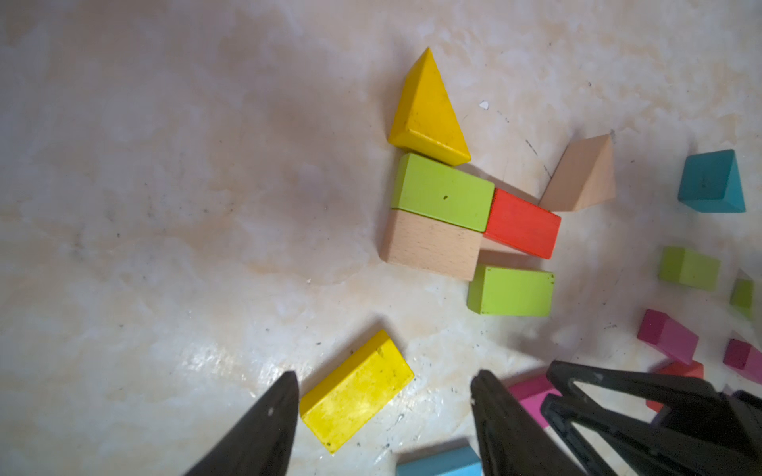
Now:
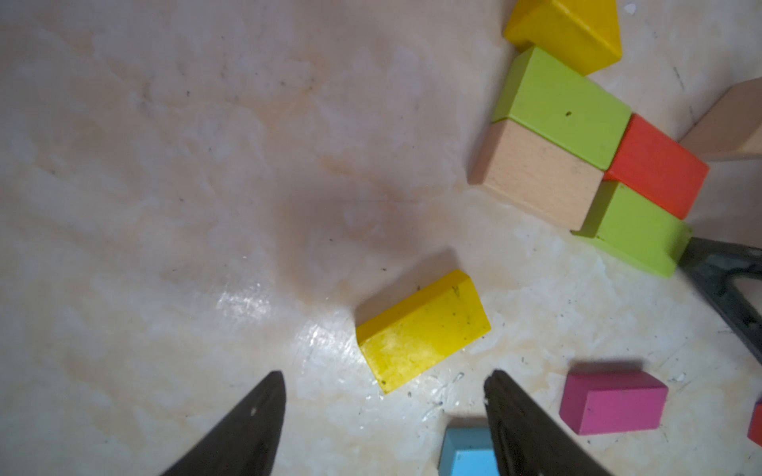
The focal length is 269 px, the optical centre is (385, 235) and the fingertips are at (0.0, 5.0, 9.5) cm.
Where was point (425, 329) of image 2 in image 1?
[358, 389]
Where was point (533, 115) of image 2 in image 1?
[418, 203]
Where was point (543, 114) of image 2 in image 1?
[426, 201]
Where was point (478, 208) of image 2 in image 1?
[392, 275]
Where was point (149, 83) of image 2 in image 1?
[79, 233]
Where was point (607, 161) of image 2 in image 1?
[483, 225]
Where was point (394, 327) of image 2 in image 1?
[330, 395]
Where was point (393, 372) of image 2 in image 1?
[336, 433]
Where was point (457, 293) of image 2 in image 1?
[381, 354]
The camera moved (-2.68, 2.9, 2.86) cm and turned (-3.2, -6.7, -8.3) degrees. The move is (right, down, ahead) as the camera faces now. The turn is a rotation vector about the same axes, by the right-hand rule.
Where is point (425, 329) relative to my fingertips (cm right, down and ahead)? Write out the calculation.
Match in image 1: (358, 389)
Lens distortion: small
With the camera's turn undone = (358, 389) rotated by (3.2, 6.7, 8.3) degrees = (370, 365)
Shift in x = 370 - 425 = -55 px
Pixels from centre = 370 - 385 = -15 px
Depth = (focal length · move right - pixels from centre · move ahead) / shift = (269 · (-2.68) - (-15) · 2.86) / (-55) = (-720.92 - (-42.9)) / (-55) = -678.02 / (-55) = 12.3 cm
Right of the camera ≈ 1.9 cm
Down from the camera ≈ 4.0 cm
From the fingertips = (right, down, depth) - fingertips = (1.9, 4.0, 12.3) - (0.0, 5.0, 9.5) = (1.9, -1.0, 2.8) cm
Between the fingers? no
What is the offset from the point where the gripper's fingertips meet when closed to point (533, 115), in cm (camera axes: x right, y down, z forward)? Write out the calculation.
Match in image 1: (418, 203)
Lens distortion: small
With the camera's turn undone = (418, 203) rotated by (3.2, 6.7, 8.3) degrees = (456, 194)
Shift in y = 194 - 115 = 79 px
Pixels from centre = 194 - 235 = -41 px
Depth = (focal length · move down - pixels from centre · move ahead) / shift = (269 · 2.9 - (-41) · 2.86) / 79 = (780.1 - (-117.26)) / 79 = 897.36 / 79 = 11.4 cm
Right of the camera ≈ 6.3 cm
Down from the camera ≈ -4.8 cm
From the fingertips = (right, down, depth) - fingertips = (6.3, -4.8, 11.4) - (0.0, 5.0, 9.5) = (6.3, -9.8, 1.9) cm
Between the fingers? no
